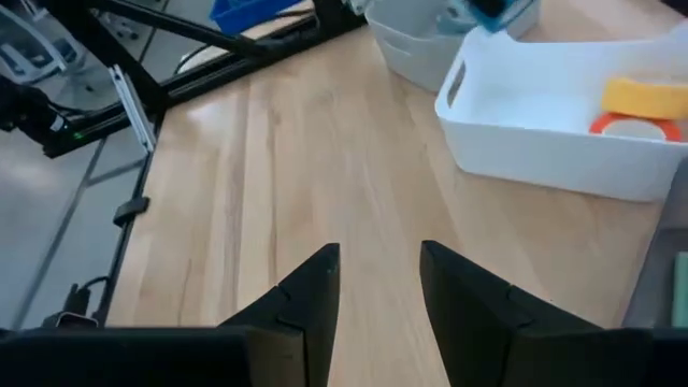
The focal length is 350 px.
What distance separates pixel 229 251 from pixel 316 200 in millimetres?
118

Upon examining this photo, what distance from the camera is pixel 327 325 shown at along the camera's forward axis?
0.079 m

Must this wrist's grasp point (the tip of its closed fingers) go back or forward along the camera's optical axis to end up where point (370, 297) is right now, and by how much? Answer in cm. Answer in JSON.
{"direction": "forward", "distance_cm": 20.7}

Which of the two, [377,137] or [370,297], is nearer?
[370,297]

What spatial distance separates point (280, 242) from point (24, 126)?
0.611 metres

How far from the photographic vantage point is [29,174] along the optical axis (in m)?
2.688

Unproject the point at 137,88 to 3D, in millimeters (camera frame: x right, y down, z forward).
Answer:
(-367, -188, 608)

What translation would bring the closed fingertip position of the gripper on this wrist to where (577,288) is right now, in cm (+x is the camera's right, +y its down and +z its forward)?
(16.6, 5.3, 15.3)

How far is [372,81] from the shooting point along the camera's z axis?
492mm

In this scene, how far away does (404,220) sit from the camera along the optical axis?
349 millimetres

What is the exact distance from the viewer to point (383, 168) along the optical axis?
39.6cm

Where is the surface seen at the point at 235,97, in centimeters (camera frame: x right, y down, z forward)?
(-18.8, -16.8, 59.7)

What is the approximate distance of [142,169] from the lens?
57.5cm

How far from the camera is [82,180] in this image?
7.706ft

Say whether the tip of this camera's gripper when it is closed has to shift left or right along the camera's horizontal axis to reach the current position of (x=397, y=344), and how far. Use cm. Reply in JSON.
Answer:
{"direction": "right", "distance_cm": 3.2}

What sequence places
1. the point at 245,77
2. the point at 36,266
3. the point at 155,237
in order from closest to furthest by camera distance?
the point at 155,237
the point at 245,77
the point at 36,266

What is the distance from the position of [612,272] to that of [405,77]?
0.324m

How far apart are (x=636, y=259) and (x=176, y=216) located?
50.0 centimetres

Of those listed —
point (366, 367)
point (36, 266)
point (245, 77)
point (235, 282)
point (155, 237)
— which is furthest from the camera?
point (36, 266)

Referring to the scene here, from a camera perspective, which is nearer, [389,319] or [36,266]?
[389,319]

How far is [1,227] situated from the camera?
7.822 feet

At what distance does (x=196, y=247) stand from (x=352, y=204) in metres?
0.205

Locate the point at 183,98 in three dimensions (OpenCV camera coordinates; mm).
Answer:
(-302, -180, 644)

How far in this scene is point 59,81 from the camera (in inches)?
115.36

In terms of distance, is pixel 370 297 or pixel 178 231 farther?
pixel 178 231

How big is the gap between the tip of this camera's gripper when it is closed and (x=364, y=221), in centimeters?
25.6

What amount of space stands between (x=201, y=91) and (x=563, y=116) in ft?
1.890
